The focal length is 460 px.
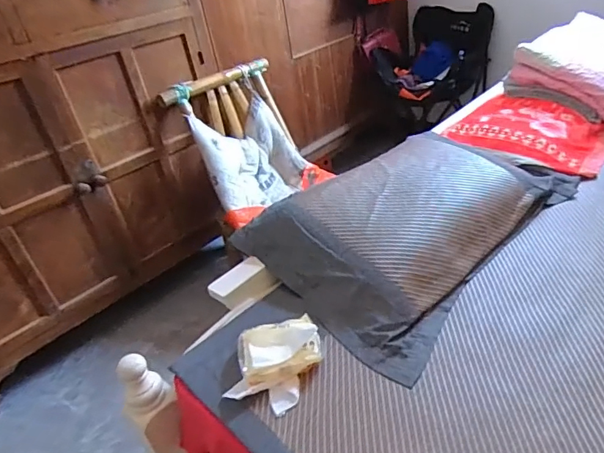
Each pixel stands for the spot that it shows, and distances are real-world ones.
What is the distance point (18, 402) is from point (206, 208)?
774 mm

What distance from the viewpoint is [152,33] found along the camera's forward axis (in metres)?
1.380

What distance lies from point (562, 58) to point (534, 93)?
192 millimetres

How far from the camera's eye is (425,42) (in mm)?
2163

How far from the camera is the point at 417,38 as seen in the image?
2206 millimetres

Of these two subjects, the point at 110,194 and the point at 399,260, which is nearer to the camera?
the point at 399,260

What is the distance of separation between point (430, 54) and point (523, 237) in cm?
151.2

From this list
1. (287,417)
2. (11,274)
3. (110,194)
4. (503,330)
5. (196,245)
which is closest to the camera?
(287,417)

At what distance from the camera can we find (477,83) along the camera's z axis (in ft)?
6.704

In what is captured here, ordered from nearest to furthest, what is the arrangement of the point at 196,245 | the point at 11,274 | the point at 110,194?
the point at 11,274
the point at 110,194
the point at 196,245

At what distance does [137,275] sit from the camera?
158.8cm

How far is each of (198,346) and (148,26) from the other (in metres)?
0.994

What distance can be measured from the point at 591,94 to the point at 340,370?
3.609ft

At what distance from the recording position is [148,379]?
792 mm

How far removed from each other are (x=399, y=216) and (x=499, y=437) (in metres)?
0.422

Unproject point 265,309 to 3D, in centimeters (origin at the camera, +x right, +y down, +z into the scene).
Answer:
(-6.4, 15.8, 89.4)

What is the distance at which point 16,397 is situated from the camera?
1.392 m

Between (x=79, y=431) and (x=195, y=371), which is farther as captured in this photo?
(x=79, y=431)

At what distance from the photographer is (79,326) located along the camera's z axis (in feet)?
4.892

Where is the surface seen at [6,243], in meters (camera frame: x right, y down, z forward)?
(-0.736, 0.041, 1.236)

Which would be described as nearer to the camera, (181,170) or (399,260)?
(399,260)

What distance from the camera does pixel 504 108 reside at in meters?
1.315

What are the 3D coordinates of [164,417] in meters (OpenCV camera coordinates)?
(-0.259, 0.366, 0.918)
